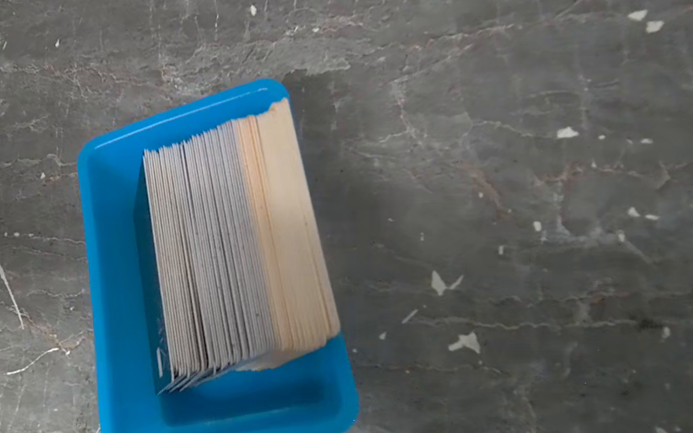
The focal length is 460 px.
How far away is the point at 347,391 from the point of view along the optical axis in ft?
0.511

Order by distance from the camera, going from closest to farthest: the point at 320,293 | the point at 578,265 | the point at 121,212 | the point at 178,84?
1. the point at 320,293
2. the point at 121,212
3. the point at 578,265
4. the point at 178,84

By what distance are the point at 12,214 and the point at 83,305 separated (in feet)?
0.237

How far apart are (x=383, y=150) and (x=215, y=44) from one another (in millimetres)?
105

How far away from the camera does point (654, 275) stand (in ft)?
0.698

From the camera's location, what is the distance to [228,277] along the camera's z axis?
0.159 metres

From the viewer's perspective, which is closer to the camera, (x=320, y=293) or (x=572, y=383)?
(x=320, y=293)

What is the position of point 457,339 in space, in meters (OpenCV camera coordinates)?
(0.042, 0.048, 0.203)

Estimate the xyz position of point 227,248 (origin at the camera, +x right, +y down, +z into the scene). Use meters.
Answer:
(-0.043, 0.011, 0.162)

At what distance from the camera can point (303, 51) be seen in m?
0.246

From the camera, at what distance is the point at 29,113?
0.240 metres

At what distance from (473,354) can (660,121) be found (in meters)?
0.111

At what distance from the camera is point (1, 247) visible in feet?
0.699

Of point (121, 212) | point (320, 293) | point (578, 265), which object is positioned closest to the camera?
point (320, 293)

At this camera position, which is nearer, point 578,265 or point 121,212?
point 121,212

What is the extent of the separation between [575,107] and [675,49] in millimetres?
39

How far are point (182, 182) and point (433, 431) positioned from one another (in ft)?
0.444

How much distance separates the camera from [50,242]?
21.4 cm

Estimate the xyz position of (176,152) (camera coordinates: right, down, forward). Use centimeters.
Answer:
(-6.6, -2.5, 17.5)

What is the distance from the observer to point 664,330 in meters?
0.206

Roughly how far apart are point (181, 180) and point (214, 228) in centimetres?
2.4

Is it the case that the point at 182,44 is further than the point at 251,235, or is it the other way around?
the point at 182,44

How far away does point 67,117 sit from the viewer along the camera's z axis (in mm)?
238
